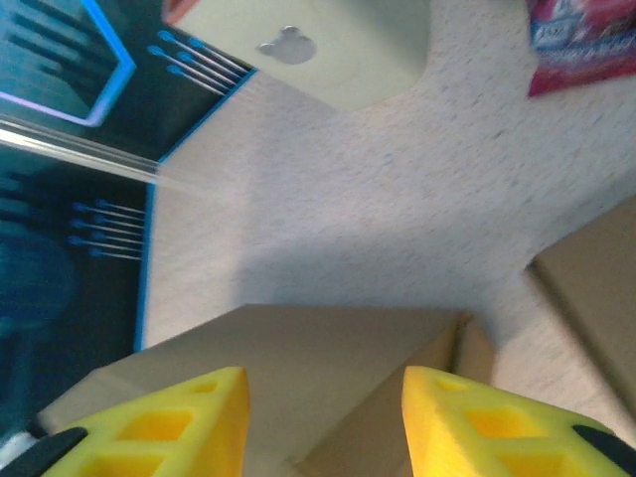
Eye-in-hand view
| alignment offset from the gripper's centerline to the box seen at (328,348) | right: 0.4 centimeters, down: 10.8 centimeters |
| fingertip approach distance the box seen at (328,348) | 13.6 centimeters |
